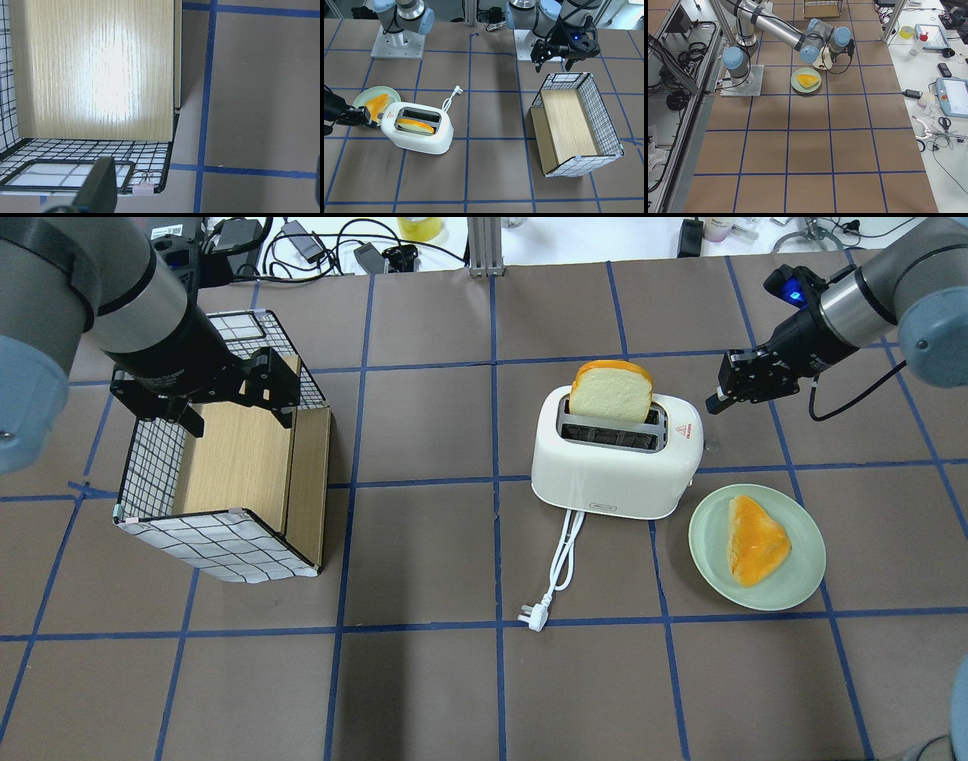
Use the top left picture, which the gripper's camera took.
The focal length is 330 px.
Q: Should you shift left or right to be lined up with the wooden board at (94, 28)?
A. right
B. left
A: B
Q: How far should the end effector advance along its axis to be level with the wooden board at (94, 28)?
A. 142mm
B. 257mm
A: B
